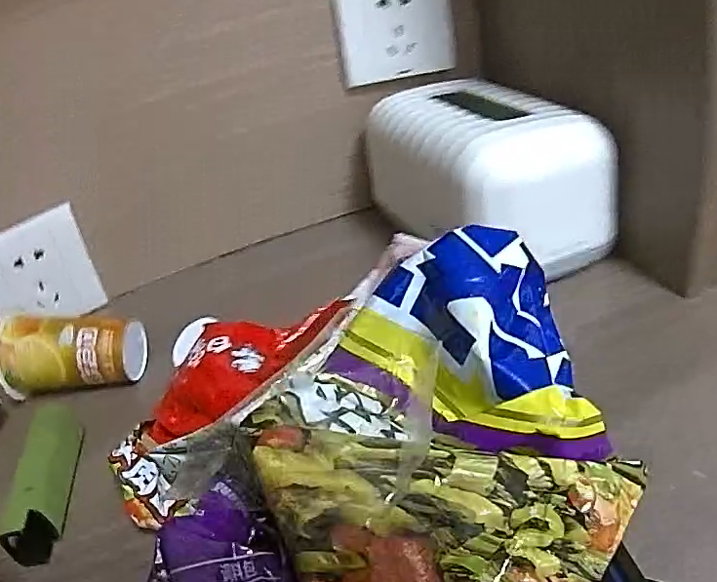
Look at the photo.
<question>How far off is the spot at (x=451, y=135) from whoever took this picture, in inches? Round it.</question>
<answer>13</answer>
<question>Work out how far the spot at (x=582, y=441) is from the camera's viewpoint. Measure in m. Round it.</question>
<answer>0.09</answer>
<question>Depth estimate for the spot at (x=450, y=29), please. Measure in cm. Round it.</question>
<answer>42</answer>
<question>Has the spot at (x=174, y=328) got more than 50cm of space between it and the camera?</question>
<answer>No.</answer>
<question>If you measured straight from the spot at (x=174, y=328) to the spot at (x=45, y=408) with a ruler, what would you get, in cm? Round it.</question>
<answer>11</answer>
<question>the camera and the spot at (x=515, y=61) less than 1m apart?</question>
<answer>Yes.</answer>
